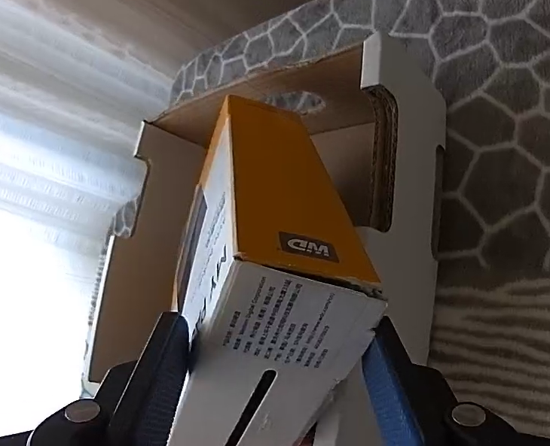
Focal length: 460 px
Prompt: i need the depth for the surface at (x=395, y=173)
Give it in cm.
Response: About 16.2 cm.

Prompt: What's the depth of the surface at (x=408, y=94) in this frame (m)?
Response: About 0.175 m.

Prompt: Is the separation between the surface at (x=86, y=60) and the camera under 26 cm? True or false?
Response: False.

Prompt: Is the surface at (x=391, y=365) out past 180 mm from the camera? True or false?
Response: False.

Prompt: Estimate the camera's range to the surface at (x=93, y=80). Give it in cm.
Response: About 43.8 cm.

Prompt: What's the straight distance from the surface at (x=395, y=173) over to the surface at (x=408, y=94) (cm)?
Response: About 3.7 cm.

